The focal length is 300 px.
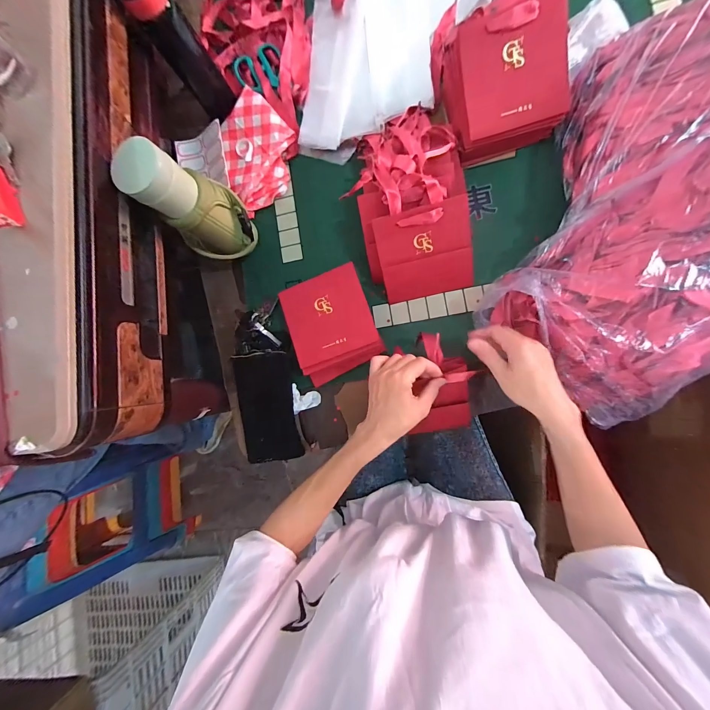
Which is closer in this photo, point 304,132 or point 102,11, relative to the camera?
point 102,11

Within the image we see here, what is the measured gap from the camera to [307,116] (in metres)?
0.539

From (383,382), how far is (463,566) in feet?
0.662

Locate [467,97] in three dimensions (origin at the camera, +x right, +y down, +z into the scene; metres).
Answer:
(0.162, -0.372, 0.430)

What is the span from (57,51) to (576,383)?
0.731 meters

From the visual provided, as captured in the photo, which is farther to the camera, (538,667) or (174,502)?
(174,502)

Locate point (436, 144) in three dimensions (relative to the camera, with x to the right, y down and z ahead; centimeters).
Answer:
(12.8, -33.0, 46.8)

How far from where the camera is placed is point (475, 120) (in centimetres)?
43.7

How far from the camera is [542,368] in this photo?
1.133ft

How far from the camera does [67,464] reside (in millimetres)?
597

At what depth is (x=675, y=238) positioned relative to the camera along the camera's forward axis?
0.337m

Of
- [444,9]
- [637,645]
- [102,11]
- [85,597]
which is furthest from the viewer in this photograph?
[85,597]

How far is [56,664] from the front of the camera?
1.087 m

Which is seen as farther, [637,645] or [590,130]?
[590,130]

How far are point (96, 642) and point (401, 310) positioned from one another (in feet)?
5.387

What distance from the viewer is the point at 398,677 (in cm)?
20.2

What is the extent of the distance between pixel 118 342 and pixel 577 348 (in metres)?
0.554

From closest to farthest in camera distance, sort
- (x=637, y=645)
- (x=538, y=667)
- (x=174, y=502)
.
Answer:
(x=538, y=667), (x=637, y=645), (x=174, y=502)

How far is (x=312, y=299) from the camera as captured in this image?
502 mm

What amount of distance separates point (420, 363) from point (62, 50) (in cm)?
54.5

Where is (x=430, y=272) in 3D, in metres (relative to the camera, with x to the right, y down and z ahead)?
(0.121, -0.132, 0.478)

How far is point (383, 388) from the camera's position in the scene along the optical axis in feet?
1.236

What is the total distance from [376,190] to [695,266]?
392 mm
